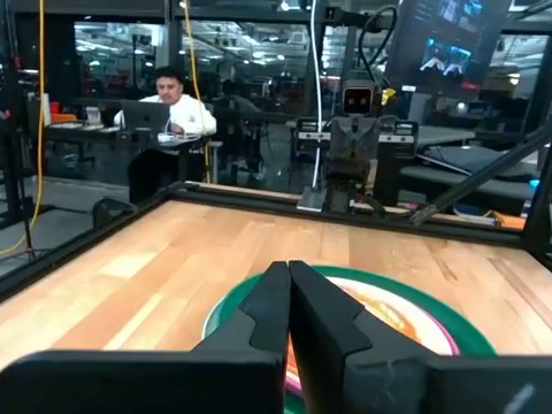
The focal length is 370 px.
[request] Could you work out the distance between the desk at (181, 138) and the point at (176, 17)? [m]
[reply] ~1.70 m
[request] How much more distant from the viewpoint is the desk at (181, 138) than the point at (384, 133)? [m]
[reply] ~1.68 m
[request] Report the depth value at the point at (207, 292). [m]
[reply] ~0.46 m
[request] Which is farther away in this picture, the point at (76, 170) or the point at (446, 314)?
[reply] the point at (76, 170)
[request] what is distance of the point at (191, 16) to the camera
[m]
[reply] ~3.37 m
